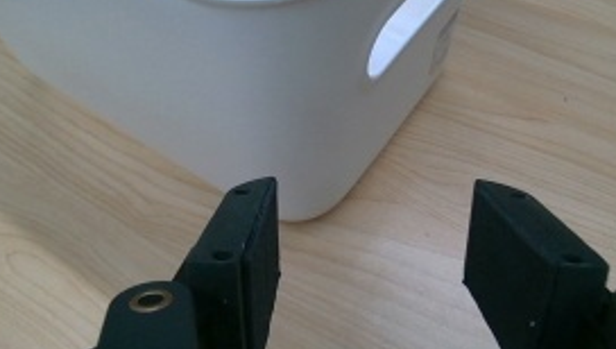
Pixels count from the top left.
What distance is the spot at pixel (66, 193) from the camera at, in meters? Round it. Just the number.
0.29
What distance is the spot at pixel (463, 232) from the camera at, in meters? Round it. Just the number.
0.25
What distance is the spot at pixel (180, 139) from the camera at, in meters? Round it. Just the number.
0.24
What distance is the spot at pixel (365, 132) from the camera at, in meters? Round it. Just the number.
0.23
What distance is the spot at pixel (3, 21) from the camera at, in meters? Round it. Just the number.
0.26
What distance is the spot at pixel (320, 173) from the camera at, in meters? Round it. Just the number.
0.22
